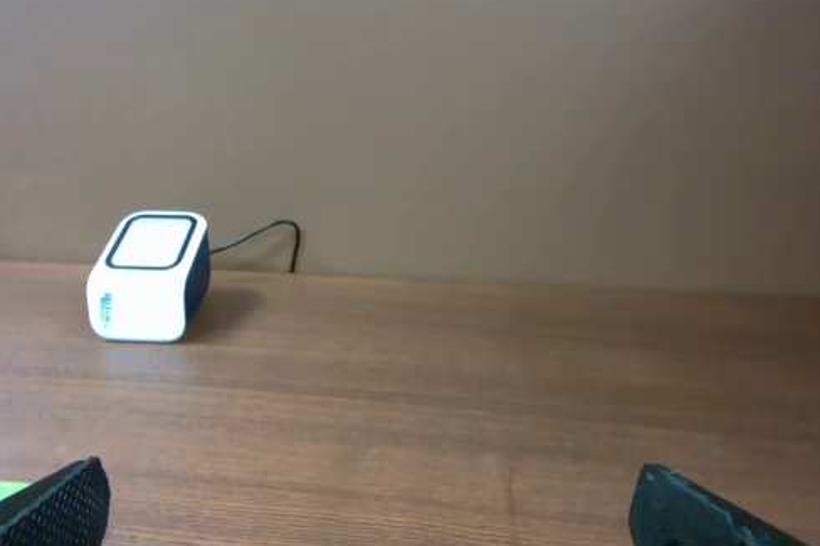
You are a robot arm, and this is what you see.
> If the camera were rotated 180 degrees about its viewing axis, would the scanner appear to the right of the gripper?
Yes.
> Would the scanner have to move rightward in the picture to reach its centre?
Yes.
